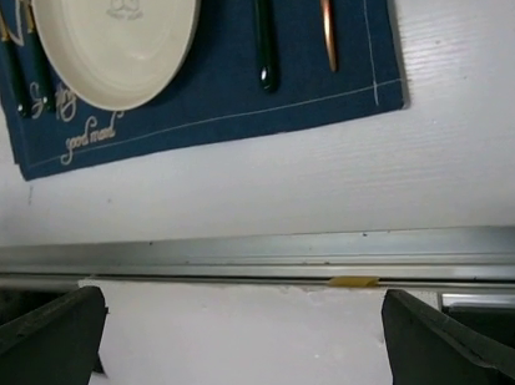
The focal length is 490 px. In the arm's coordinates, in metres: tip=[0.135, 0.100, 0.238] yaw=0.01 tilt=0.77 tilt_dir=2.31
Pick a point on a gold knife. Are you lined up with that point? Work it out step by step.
Gold knife: pixel (328, 14)
Going straight down, the gripper lands at: (438, 173)
Offset right in the picture ≈ -0.083 m
Offset up in the picture ≈ 0.104 m
Picture right, in the arm's axes = (cos(yaw), sin(yaw)) = (cos(0.01), sin(0.01)) = (1.000, 0.010)
Picture up, in the arm's axes = (-sin(yaw), cos(yaw)) = (-0.010, 1.000)
Move = offset right × picture right + offset up × picture up = -0.083 × (1.000, 0.010) + 0.104 × (-0.010, 1.000) = (-0.084, 0.103) m
Goal = tip + move = (0.135, 0.100) + (-0.084, 0.103) = (0.051, 0.203) m
Length of the move = √((-0.084)² + 0.103²) = 0.133 m
Lined up (within 0.02 m)? 0.133 ≥ 0.02, so no
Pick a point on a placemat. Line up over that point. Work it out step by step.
Placemat: pixel (215, 101)
Going straight down, the gripper lands at: (438, 173)
Offset right in the picture ≈ -0.185 m
Offset up in the picture ≈ 0.043 m
Picture right, in the arm's axes = (cos(yaw), sin(yaw)) = (cos(0.01), sin(0.01)) = (1.000, 0.010)
Picture up, in the arm's axes = (-sin(yaw), cos(yaw)) = (-0.010, 1.000)
Move = offset right × picture right + offset up × picture up = -0.185 × (1.000, 0.010) + 0.043 × (-0.010, 1.000) = (-0.185, 0.041) m
Goal = tip + move = (0.135, 0.100) + (-0.185, 0.041) = (-0.050, 0.141) m
Length of the move = √((-0.185)² + 0.041²) = 0.189 m
Lined up before the move (within 0.02 m)? 0.189 ≥ 0.02, so no
